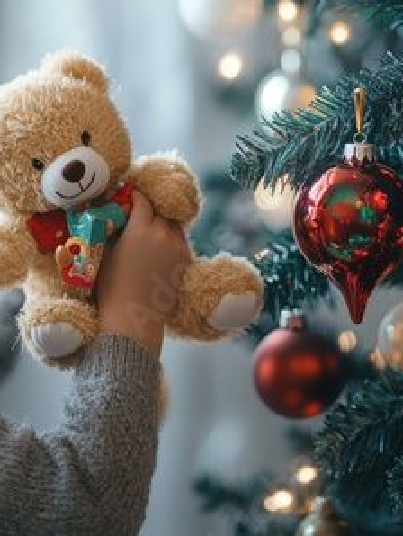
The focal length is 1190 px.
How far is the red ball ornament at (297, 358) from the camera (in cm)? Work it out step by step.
Opposite edges: (263, 337), (330, 405)
Actual span ~ 9.0 cm
Apparent span = sqrt((330 - 263)**2 + (405 - 337)**2) = 95 px
Depth = focal length * actual span / apparent span = 1190 * 9.0 / 95 = 112.7 cm
